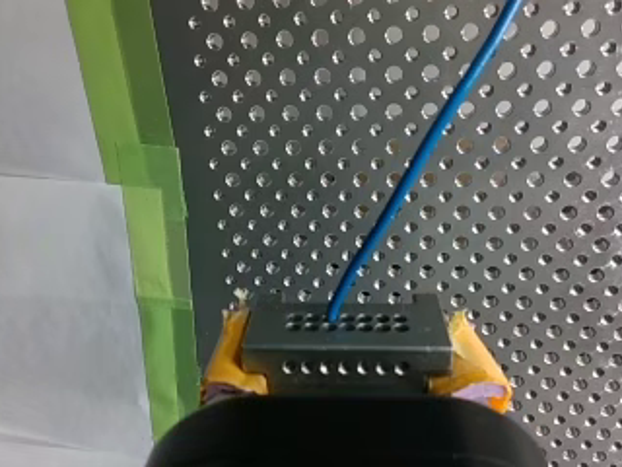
Which is further into the scene, the spot at pixel x=8, y=178 or the perforated plate at pixel x=605, y=242?
A. the spot at pixel x=8, y=178 B. the perforated plate at pixel x=605, y=242
-> A
Estimate the camera's range to the spot at pixel x=543, y=234.
A. 13.5 inches B. 7.5 inches C. 4.1 inches
-> A
Tell me how far into the scene the spot at pixel x=498, y=267 sits, measured from the camera.
A. 22.3 inches B. 14.0 inches C. 56.5 inches D. 35.5 inches
-> B
How far off is the spot at pixel x=609, y=92 from whoever took this picture?
A. 7.5 inches B. 12.1 inches
-> B
What's the as-the-crow-flies distance from the perforated plate at pixel x=605, y=242 to the spot at pixel x=574, y=399?
A. 2.5 inches B. 4.5 inches C. 1.4 inches
-> B
Is the camera closer to the spot at pixel x=158, y=419 than to the spot at pixel x=164, y=53?
A. No B. Yes
-> A
